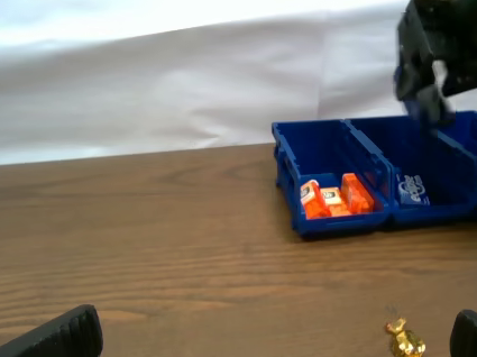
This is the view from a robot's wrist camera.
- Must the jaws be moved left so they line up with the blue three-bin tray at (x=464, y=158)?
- No.
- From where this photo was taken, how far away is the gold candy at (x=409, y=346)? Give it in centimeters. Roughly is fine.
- About 27cm.
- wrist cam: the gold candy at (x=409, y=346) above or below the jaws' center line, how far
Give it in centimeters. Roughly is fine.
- Down by 15cm.
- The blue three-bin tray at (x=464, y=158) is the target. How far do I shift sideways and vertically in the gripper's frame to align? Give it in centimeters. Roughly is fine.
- Right by 20cm and down by 7cm.
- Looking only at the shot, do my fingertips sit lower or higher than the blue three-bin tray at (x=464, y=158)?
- Lower.
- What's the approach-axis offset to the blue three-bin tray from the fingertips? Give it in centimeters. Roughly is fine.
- About 32cm.
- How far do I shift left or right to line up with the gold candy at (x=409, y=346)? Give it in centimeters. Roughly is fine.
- Right by 10cm.
